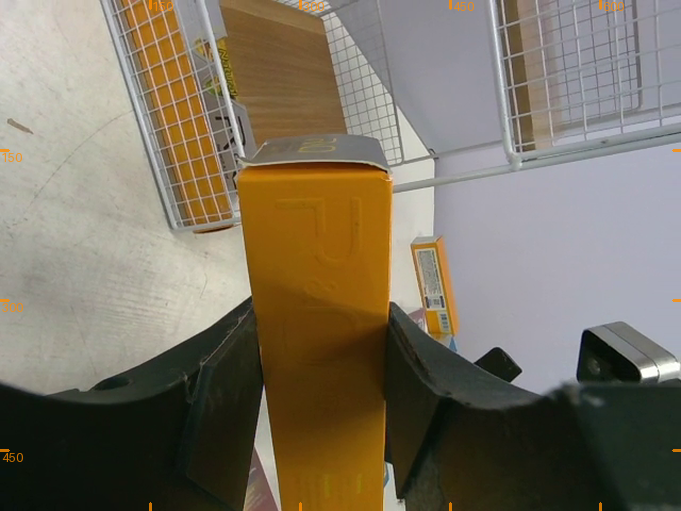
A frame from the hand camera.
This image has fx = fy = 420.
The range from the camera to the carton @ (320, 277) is 114 millimeters.
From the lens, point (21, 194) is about 225 millimeters away.
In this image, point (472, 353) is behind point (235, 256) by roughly 441 millimeters.
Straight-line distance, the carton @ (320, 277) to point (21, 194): 205 millimeters.
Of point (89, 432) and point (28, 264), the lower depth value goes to point (89, 432).
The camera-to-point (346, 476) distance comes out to 150 millimeters.
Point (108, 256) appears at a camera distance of 265 millimeters.
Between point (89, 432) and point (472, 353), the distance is 828 millimeters.
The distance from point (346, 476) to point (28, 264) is 203 millimeters.
